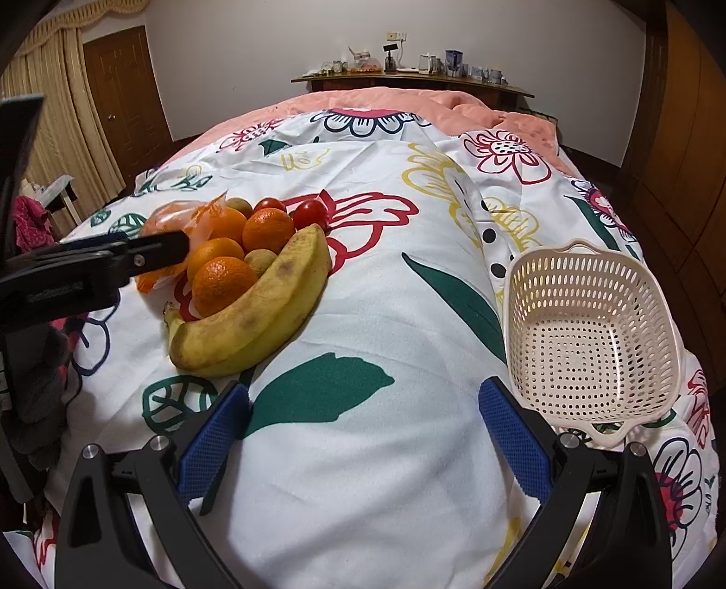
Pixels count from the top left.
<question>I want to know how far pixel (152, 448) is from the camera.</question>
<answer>2.2 inches</answer>
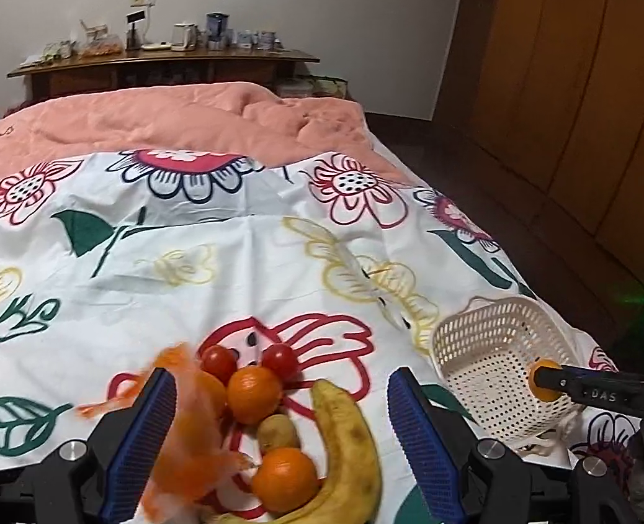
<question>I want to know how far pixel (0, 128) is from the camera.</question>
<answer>33.4 inches</answer>
